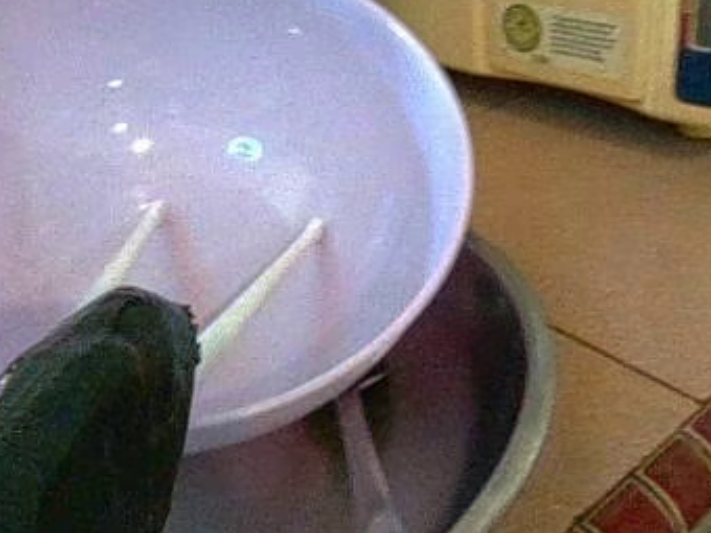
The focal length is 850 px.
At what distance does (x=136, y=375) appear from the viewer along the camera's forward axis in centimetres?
8.0

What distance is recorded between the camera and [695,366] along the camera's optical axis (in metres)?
0.212

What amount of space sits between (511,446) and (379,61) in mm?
116

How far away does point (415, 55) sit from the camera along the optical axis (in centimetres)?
21.3

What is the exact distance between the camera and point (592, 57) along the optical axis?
0.991ft

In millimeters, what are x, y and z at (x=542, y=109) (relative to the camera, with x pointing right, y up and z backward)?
(79, 67, -351)

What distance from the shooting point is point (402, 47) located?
215 mm

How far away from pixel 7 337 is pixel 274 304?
0.063 m

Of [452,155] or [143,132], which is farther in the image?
[143,132]

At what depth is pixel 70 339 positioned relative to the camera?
0.268 ft

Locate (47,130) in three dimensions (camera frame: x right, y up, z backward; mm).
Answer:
(-80, 35, -220)

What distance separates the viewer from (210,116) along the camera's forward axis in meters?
0.238

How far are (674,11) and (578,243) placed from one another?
86mm

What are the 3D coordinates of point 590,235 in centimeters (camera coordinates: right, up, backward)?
(7.6, 1.0, -26.8)

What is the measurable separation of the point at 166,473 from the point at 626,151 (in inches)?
10.43

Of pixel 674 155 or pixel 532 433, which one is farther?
pixel 674 155

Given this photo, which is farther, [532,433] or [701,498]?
[701,498]

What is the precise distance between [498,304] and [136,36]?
0.123 m

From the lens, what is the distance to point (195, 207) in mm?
231

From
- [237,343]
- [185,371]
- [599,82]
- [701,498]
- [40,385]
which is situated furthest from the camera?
[599,82]

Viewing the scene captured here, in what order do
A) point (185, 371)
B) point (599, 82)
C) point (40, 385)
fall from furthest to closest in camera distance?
point (599, 82), point (185, 371), point (40, 385)

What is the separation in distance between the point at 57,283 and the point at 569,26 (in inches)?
7.96

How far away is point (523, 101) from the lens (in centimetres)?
36.1
